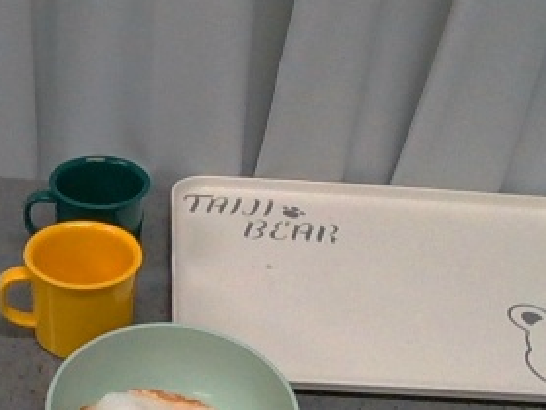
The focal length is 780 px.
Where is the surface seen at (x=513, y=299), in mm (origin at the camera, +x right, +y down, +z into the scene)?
(185, 75, 642)

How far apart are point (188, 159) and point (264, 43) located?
0.401ft

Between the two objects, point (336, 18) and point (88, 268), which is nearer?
point (88, 268)

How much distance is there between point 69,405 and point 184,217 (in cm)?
28.6

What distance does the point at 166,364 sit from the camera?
0.458 meters

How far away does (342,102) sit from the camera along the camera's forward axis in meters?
0.699

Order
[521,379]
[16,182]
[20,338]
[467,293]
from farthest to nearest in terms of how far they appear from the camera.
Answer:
1. [16,182]
2. [467,293]
3. [521,379]
4. [20,338]

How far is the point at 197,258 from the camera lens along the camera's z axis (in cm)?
62.8

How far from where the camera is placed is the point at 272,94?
0.701m

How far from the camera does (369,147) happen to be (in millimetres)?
738

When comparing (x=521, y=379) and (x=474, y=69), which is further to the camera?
(x=474, y=69)

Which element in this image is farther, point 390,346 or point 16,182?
point 16,182

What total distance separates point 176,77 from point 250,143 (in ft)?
0.329

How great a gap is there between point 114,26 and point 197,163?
145mm

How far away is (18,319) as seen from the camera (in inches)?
19.55

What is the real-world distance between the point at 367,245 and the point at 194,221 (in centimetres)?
14.9

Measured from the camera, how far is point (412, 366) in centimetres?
55.1

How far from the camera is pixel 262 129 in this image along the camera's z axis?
2.369 feet

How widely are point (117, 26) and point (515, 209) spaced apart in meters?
0.401

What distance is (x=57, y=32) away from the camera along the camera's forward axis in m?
0.652

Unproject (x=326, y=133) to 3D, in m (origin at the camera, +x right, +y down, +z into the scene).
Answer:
(0.045, -0.062, 0.715)

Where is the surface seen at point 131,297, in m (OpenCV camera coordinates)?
(-0.093, 0.061, 0.504)

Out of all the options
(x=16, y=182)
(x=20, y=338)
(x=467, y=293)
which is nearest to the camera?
(x=20, y=338)
